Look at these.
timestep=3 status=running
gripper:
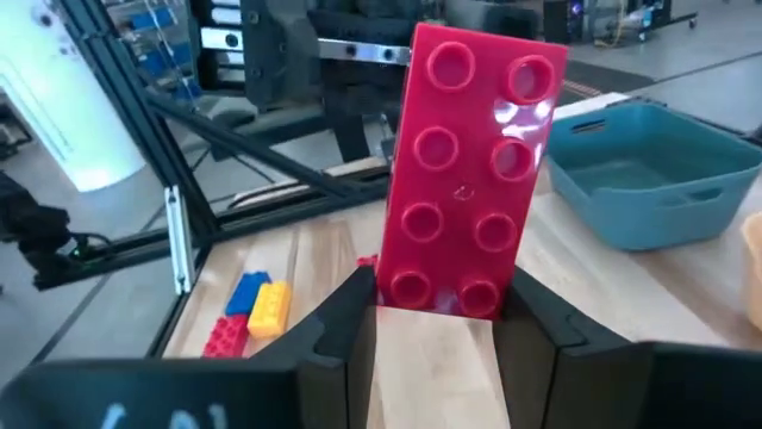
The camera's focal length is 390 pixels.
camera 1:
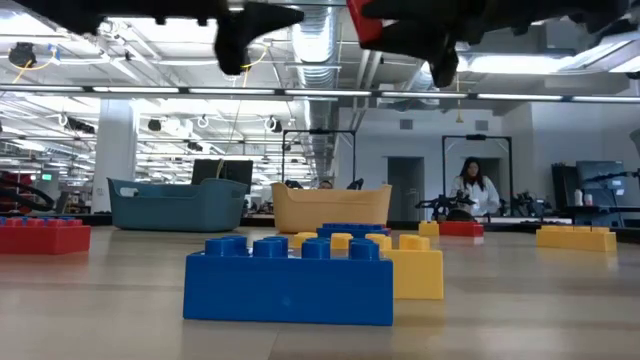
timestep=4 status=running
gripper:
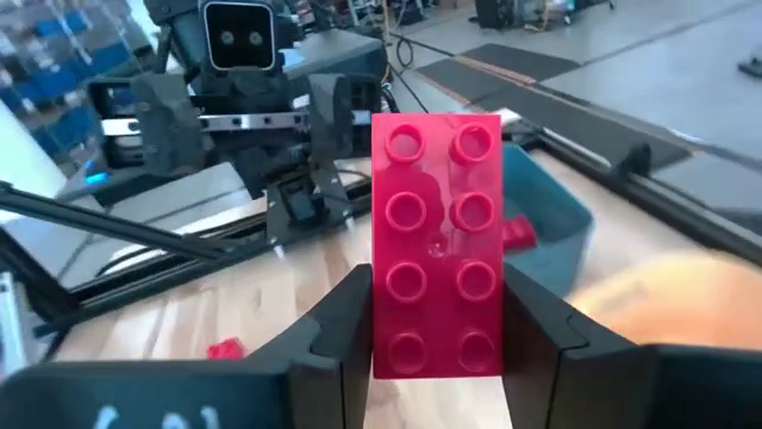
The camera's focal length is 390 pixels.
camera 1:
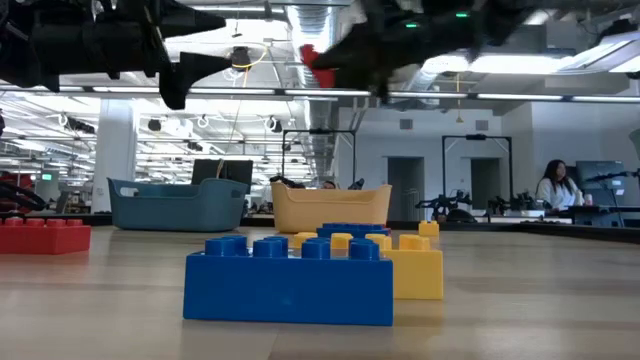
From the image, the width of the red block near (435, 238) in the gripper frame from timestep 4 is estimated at 3.2 cm.
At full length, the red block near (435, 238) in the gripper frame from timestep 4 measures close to 6.3 cm.
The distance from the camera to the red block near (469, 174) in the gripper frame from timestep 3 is 8.7 cm.
